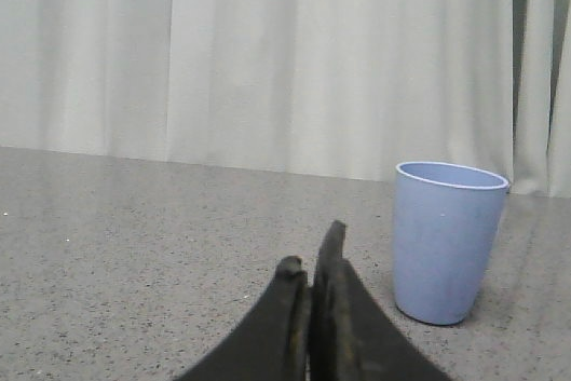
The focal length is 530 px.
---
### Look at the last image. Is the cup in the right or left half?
Right

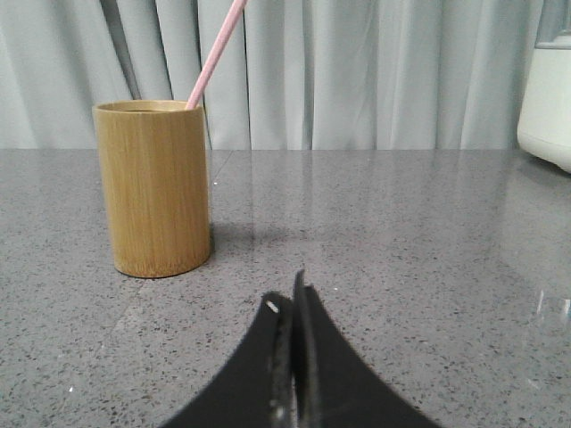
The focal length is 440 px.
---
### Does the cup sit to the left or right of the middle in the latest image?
Left

